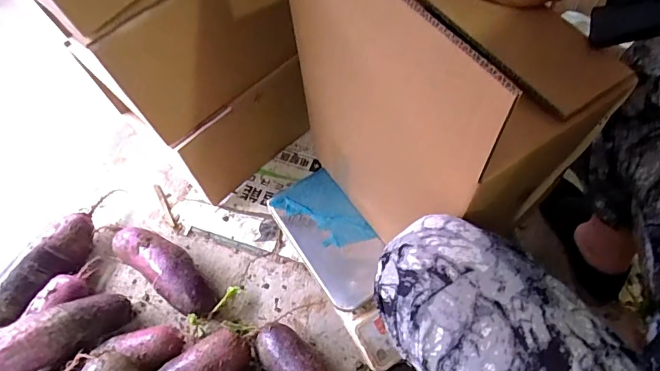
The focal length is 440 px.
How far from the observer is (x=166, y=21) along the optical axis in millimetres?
530

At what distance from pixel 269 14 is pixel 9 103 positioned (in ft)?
2.285

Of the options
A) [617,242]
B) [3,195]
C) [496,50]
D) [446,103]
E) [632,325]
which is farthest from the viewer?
[3,195]

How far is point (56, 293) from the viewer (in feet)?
2.272

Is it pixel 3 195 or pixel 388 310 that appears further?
pixel 3 195

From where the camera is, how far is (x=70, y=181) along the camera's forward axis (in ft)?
2.930

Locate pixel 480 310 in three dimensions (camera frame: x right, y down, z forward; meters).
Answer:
(0.114, 0.094, 0.318)

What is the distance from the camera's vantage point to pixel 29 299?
0.712 m

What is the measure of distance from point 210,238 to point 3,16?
0.753 metres

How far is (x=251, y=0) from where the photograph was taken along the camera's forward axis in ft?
1.836

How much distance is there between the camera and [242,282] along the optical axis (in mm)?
745

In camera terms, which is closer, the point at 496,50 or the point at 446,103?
the point at 446,103

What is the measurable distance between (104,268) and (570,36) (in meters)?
0.769

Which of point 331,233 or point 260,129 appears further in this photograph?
point 260,129

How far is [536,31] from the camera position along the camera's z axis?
0.413m

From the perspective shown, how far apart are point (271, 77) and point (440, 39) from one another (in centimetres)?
41.8

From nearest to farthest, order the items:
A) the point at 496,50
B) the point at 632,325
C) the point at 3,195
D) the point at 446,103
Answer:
the point at 446,103 < the point at 496,50 < the point at 632,325 < the point at 3,195

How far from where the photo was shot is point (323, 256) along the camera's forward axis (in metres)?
0.651

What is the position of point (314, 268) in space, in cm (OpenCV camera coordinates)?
(-2.1, 12.4, 64.5)

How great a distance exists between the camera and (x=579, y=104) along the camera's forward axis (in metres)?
0.372

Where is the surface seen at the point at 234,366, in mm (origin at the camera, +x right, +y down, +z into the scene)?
(-132, 253, 613)

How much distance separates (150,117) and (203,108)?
0.084 meters

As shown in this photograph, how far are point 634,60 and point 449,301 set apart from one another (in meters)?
0.315
